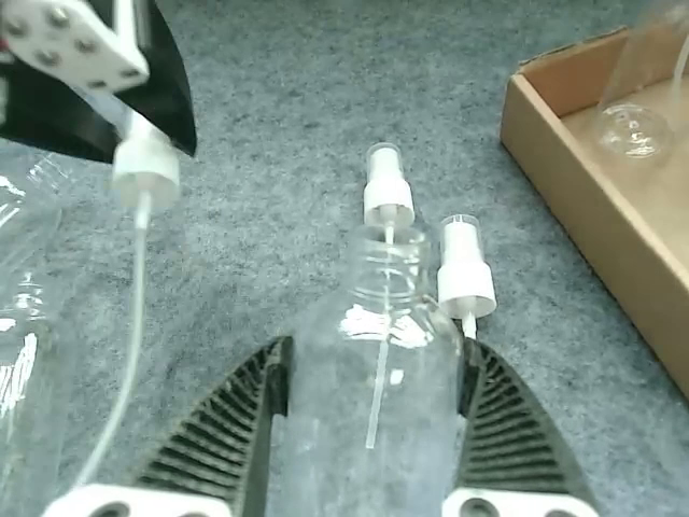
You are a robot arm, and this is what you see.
I wonder if the open bottle at x=373, y=290 is further away from the camera than the spot at pixel x=628, y=319.
(A) No
(B) Yes
A

Say the depth of the spot at pixel x=88, y=74.
(A) 0.53 metres
(B) 0.13 metres
(C) 0.26 metres
B

What depth does the camera see the spot at pixel x=378, y=417 at?
(A) 0.05 metres
(B) 0.01 metres
(C) 0.02 metres
(D) 0.11 metres
D

how far away is the spot at pixel x=178, y=249 from the camera in this shot
(A) 0.23 metres
(B) 0.15 metres
(C) 0.36 metres
A

